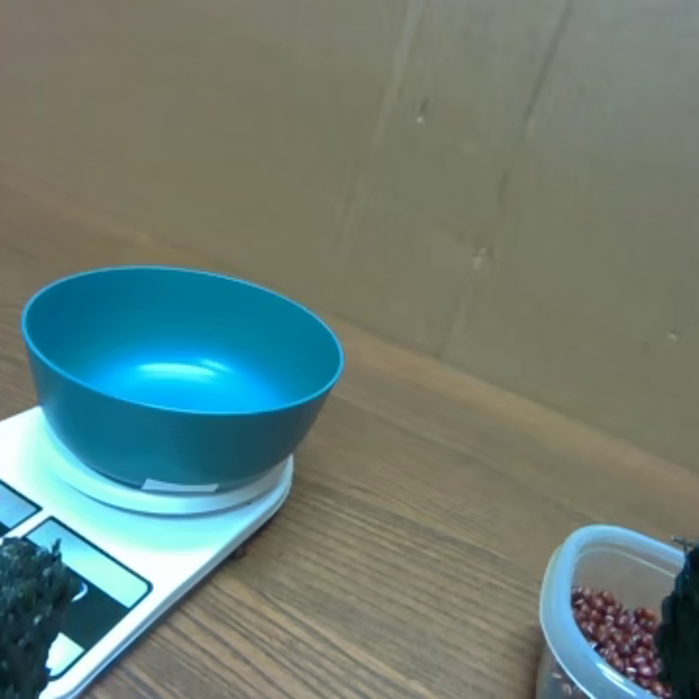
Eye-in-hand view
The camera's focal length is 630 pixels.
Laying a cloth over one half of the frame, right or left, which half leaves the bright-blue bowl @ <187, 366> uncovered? Right.
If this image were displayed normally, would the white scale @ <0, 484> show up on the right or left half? Left.
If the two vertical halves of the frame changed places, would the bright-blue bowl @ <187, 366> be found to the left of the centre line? No.
